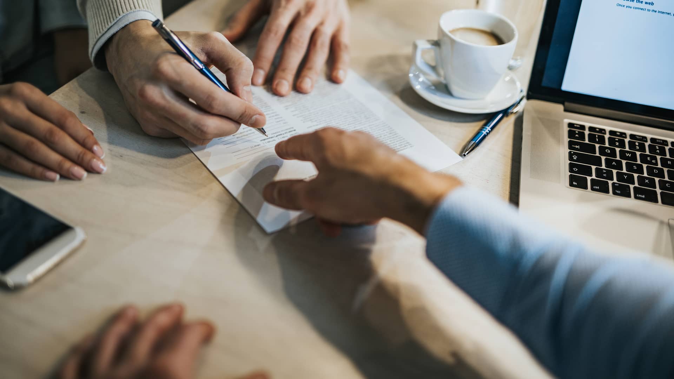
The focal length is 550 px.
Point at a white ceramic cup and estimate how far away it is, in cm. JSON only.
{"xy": [466, 55], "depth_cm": 54.2}
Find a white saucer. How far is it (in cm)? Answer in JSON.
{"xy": [466, 105], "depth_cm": 57.6}
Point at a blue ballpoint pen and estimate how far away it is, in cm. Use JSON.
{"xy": [191, 57], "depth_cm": 47.8}
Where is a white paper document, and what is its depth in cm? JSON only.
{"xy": [301, 118], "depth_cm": 55.1}
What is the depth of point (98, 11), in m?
0.563
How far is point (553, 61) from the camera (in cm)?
53.5
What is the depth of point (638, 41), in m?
0.511
